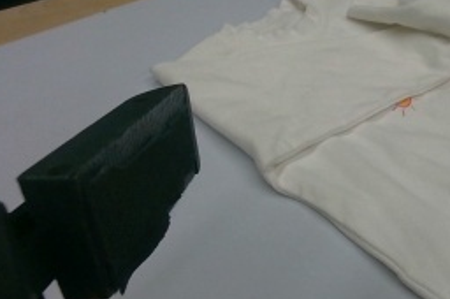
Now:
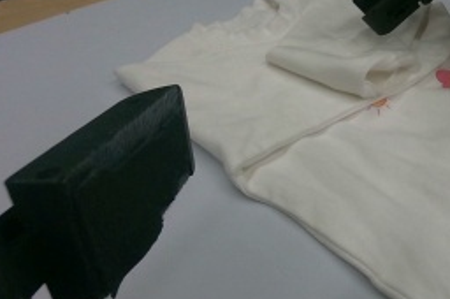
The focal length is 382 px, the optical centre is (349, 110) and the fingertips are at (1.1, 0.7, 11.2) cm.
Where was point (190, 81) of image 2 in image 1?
[221, 80]
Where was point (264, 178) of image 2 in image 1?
[294, 175]
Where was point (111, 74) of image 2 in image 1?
[147, 72]
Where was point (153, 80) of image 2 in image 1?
[187, 78]
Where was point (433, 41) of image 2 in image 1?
out of view
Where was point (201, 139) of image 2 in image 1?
[233, 136]
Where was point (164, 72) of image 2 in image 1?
[196, 71]
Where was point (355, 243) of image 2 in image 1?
[384, 240]
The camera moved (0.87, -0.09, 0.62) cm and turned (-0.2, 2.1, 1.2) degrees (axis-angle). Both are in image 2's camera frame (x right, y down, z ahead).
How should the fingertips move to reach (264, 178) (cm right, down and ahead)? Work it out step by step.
Match in image 1: (294, 175)
Lens distortion: small
With the camera's turn undone = (294, 175) rotated by (0.2, -2.1, -1.2) degrees = (281, 175)
Shift in x = 281 - 264 = 17 px
Pixels from centre = 281 - 349 = -68 px
Depth = (focal length * move right - pixels from centre * move ahead) / shift = (382 * 0.87 - (-68) * 0.62) / 17 = (332.34 - (-42.16)) / 17 = 374.5 / 17 = 22.0 cm
Right of the camera = (x - centre x) * depth / focal length = (264 - 349) * 22.0 / 382 = -4.9 cm
Down from the camera = (y - centre y) * depth / focal length = (178 - 110) * 22.0 / 382 = 3.9 cm
Offset = (right, down, depth) - fingertips = (-4.9, 3.9, 22.0) - (1.1, 0.7, 11.2) = (-6.0, 3.2, 10.8) cm
Would closing now pinch that exact spot? no
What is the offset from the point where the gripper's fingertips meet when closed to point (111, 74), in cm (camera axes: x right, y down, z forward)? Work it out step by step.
Match in image 1: (147, 72)
Lens distortion: small
With the camera's turn undone = (147, 72) rotated by (0.2, -2.1, -1.2) degrees = (128, 74)
Shift in x = 128 - 111 = 17 px
Pixels from centre = 128 - 349 = -221 px
Depth = (focal length * move right - pixels from centre * move ahead) / shift = (382 * 0.87 - (-221) * 0.62) / 17 = (332.34 - (-137.02)) / 17 = 469.36 / 17 = 27.6 cm
Right of the camera ~ -17.4 cm
Down from the camera ~ -2.6 cm
Offset = (right, down, depth) - fingertips = (-17.4, -2.6, 27.6) - (1.1, 0.7, 11.2) = (-18.5, -3.3, 16.4) cm
Would closing now pinch that exact spot? no
